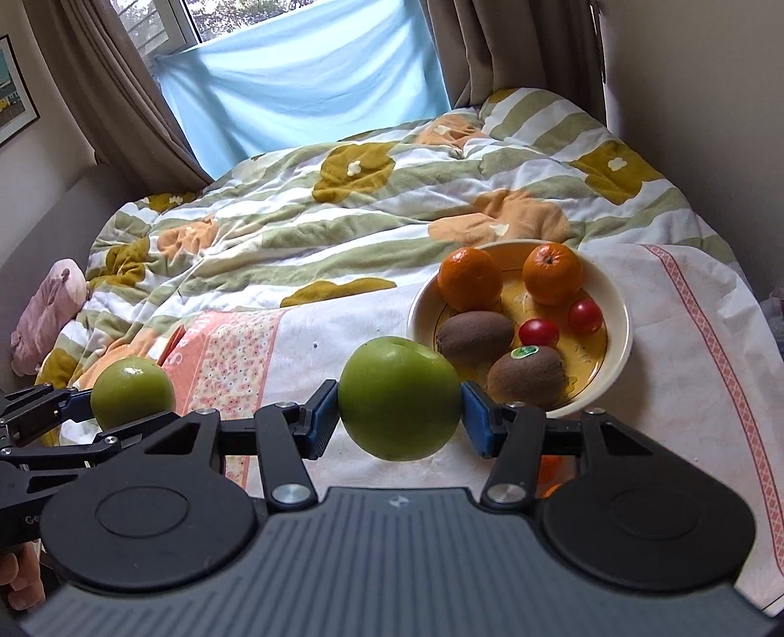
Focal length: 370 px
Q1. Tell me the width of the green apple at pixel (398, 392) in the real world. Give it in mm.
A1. 43mm

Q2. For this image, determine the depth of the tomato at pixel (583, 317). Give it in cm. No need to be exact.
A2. 29cm

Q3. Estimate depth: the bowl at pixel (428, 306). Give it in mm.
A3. 351mm

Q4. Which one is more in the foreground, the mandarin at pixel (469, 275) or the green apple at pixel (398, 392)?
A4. The green apple

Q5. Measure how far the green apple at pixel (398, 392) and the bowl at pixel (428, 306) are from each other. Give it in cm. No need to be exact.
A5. 24cm

